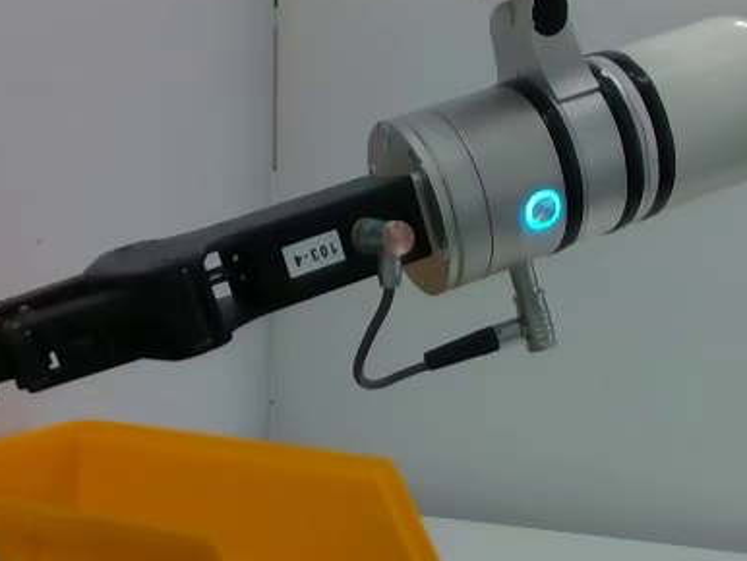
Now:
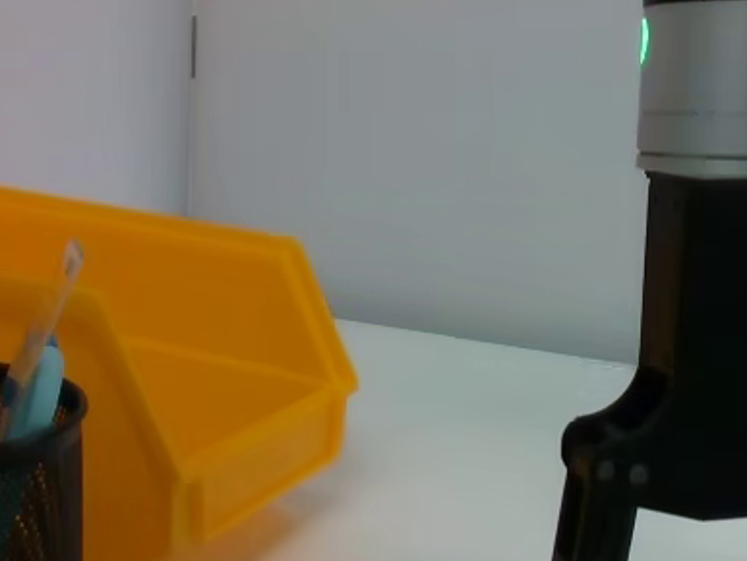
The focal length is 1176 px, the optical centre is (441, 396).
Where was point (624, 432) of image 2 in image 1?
moved
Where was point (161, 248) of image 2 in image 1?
[260, 474]
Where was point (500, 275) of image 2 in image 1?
[579, 465]
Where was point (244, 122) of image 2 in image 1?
[323, 331]
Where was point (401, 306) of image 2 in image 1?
[482, 499]
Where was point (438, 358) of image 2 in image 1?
[524, 553]
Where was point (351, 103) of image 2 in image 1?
[425, 307]
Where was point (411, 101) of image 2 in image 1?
[483, 303]
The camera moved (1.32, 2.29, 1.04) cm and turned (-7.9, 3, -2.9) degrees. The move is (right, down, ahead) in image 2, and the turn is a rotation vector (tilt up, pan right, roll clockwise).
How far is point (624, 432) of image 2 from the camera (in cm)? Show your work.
Same point in image 1: it moved, so can't triangulate
Estimated depth ≈ 31.2 cm
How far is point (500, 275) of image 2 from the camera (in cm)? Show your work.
Same point in image 1: (579, 465)
Lens distortion: small
Corrected for the turn = (579, 465) rotated by (7.9, -3, 2.9) degrees = (517, 308)
Shift in y = 308 - 275 = 33 px
Pixels from centre = 308 - 396 = -88 px
Depth = (focal length * move down - pixels from centre * move ahead) / shift = (1176 * 2.29 - (-88) * 1.04) / 33 = (2693.04 - (-91.52)) / 33 = 2784.56 / 33 = 84.4 cm
